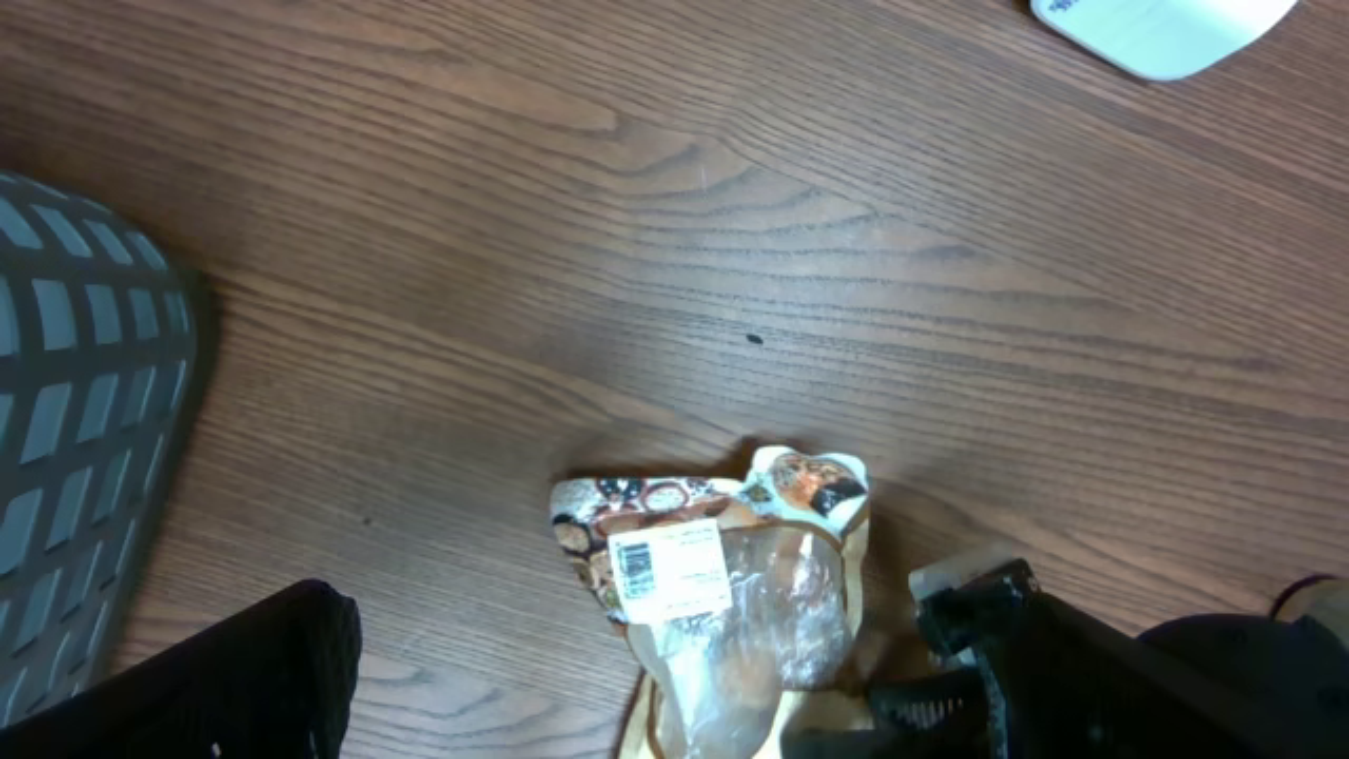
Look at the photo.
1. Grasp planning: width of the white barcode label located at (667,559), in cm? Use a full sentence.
A grasp on the white barcode label located at (667,559) requires a jaw opening of about 4.9 centimeters.
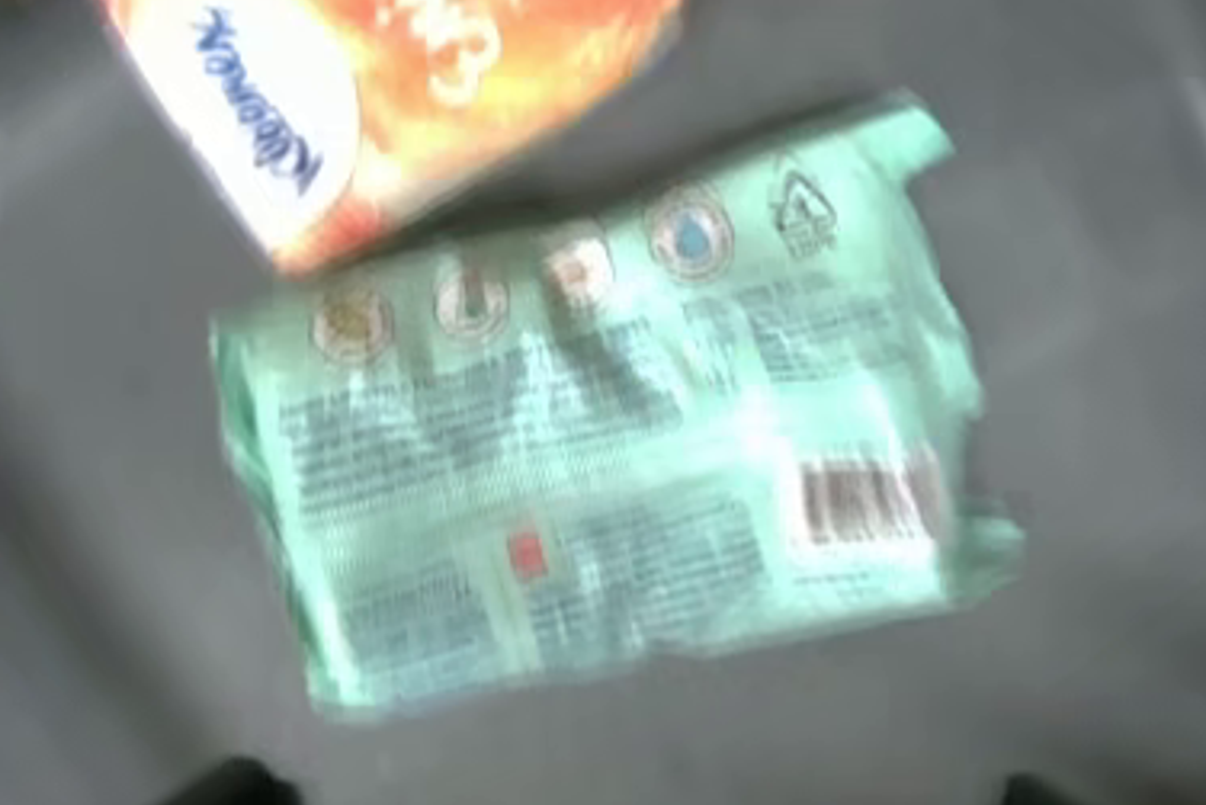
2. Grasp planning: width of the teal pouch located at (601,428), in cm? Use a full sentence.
A grasp on the teal pouch located at (601,428) requires a jaw opening of about 7.2 centimeters.
